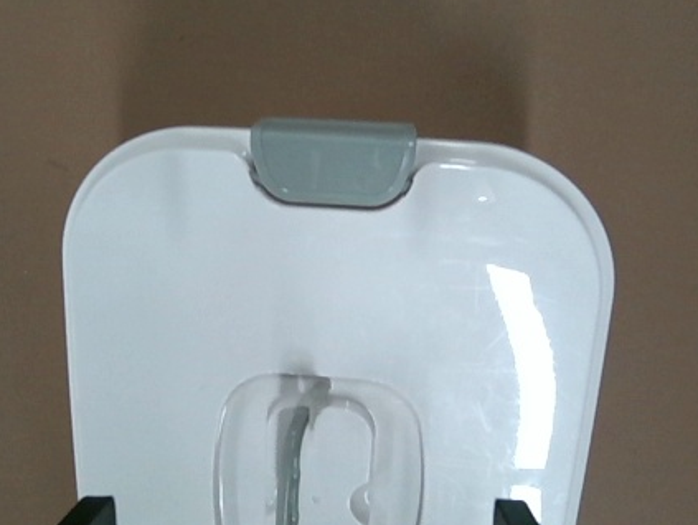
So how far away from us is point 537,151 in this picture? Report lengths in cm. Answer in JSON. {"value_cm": 39.3}
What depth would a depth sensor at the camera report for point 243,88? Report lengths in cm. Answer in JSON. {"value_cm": 40.0}
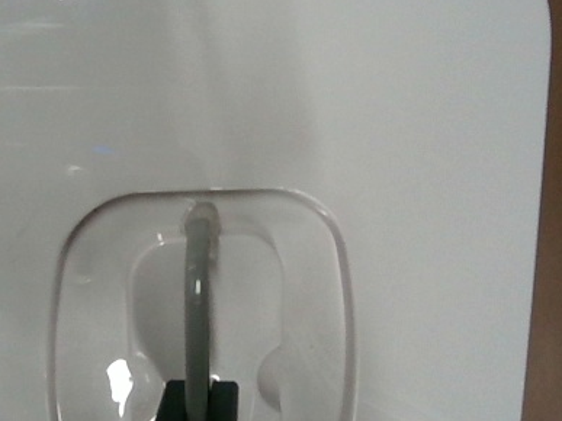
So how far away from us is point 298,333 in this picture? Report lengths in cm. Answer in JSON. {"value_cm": 17.8}
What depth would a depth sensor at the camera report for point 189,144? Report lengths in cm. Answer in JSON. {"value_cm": 16.5}
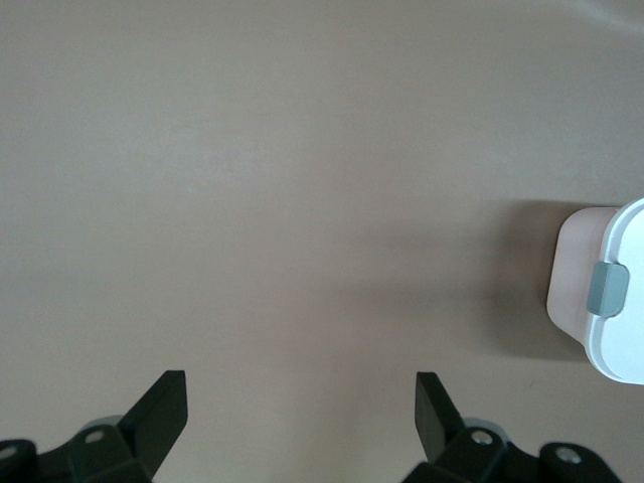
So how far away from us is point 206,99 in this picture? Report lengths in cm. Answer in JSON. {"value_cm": 56.9}
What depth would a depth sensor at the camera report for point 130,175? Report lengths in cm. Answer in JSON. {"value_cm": 58.2}
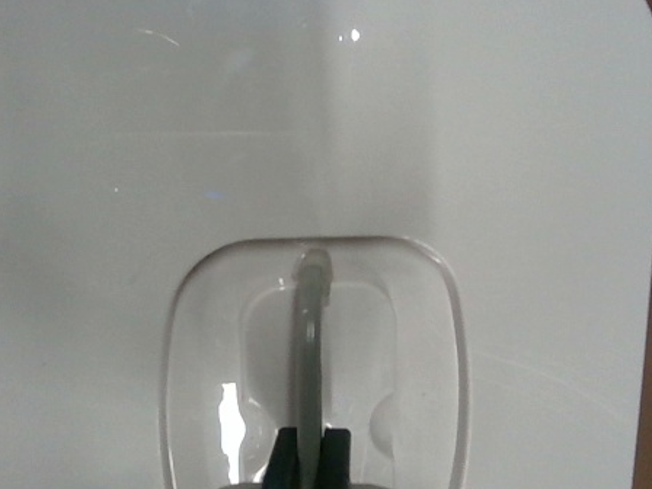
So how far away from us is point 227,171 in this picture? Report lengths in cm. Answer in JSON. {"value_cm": 16.4}
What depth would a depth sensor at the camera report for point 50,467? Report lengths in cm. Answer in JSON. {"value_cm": 16.8}
